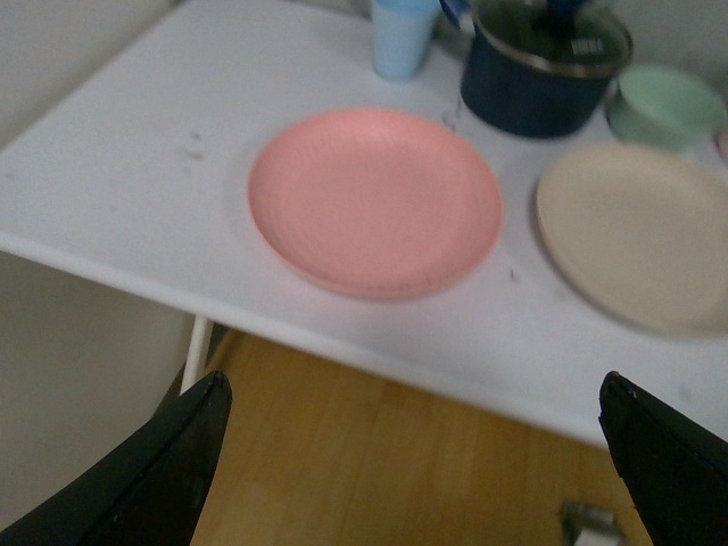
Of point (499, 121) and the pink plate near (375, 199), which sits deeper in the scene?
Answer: Looks like point (499, 121).
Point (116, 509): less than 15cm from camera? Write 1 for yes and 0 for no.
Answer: 1
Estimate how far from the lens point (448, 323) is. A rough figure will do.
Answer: 37cm from the camera.
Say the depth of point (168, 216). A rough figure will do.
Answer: Looks like 40cm.
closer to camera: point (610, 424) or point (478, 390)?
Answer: That's point (610, 424).
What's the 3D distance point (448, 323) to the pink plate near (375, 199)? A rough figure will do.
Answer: Approximately 14cm.
